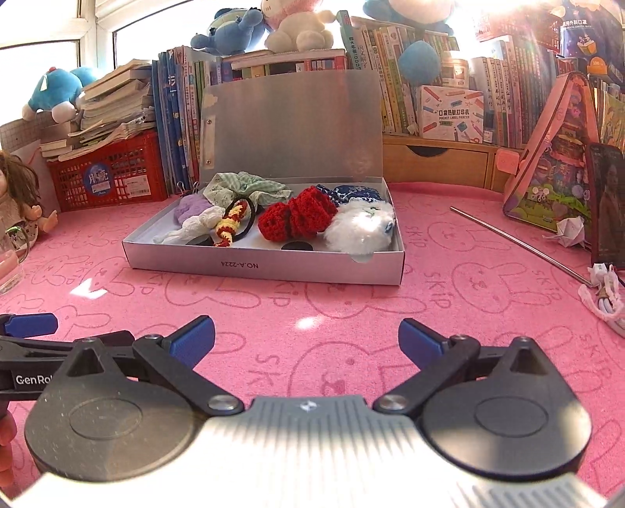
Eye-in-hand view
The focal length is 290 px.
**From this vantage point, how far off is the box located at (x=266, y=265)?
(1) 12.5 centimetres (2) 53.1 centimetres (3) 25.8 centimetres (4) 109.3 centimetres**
(3)

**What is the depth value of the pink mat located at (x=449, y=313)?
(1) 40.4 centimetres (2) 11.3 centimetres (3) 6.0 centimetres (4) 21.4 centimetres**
(4)

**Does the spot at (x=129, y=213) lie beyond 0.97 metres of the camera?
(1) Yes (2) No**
(2)

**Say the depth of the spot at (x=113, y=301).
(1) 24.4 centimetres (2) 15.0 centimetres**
(1)

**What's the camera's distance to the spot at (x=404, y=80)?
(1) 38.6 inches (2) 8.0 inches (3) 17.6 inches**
(3)

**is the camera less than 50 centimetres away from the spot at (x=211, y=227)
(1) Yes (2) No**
(1)

